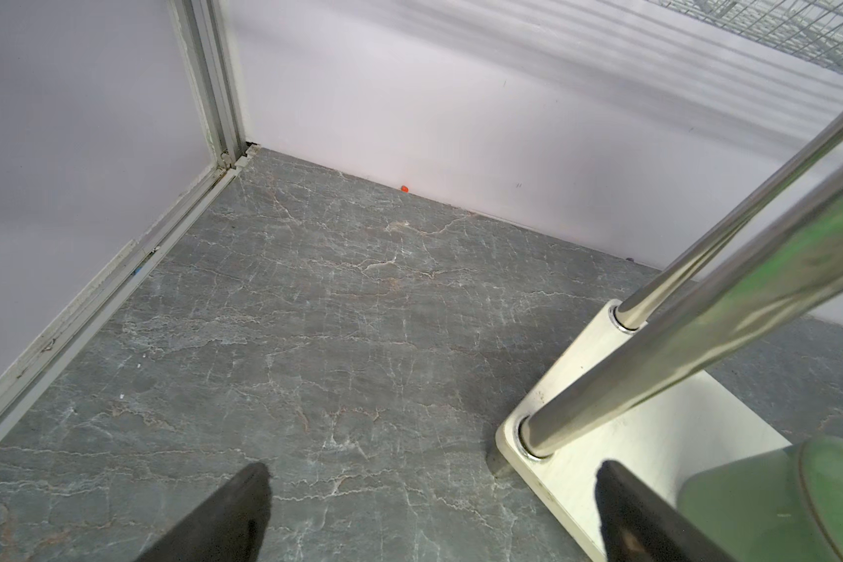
To bring the fingertips to the green jar, the gripper must move 182 millimetres to the right, 75 millimetres down and 38 millimetres forward.
